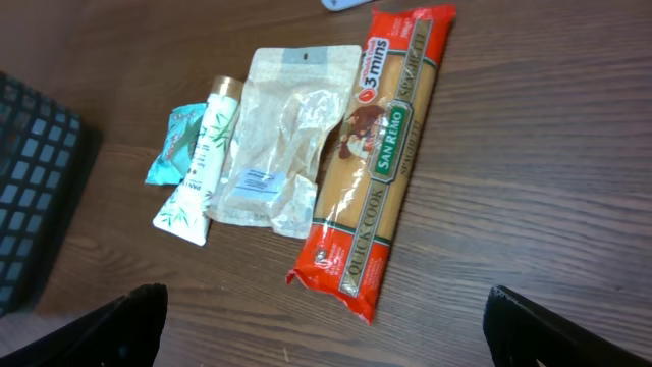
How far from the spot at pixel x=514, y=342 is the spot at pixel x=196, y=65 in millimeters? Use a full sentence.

The segment joining the spot at pixel x=196, y=65 and the spot at pixel x=514, y=342 has a length of 578 mm.

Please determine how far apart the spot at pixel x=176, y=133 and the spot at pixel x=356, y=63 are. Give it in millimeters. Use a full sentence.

A straight line from the spot at pixel x=176, y=133 to the spot at pixel x=356, y=63 would be 256 mm long.

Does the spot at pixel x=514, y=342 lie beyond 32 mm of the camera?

yes

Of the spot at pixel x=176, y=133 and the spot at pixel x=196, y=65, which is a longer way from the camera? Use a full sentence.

Depth comparison of the spot at pixel x=176, y=133 and the spot at pixel x=196, y=65: the farther is the spot at pixel x=196, y=65.

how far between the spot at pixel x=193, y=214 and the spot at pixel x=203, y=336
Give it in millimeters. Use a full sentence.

The vector from the spot at pixel x=193, y=214 to the spot at pixel x=203, y=336 has a length of 142 mm.

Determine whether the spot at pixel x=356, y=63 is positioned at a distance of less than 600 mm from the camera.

yes

